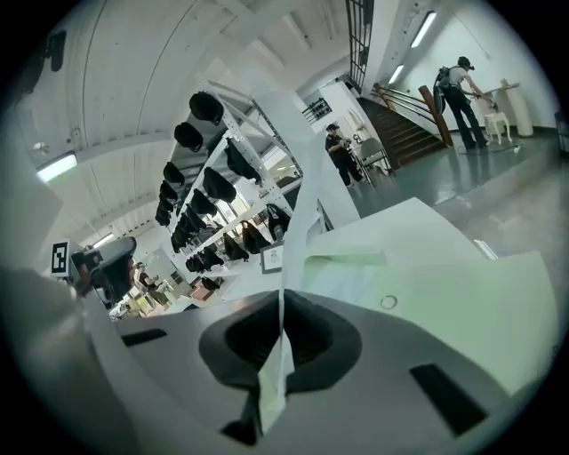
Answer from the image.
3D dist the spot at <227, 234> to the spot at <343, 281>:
88.1 centimetres
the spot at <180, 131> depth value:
62.5 centimetres
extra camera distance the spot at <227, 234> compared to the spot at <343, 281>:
67.9 centimetres
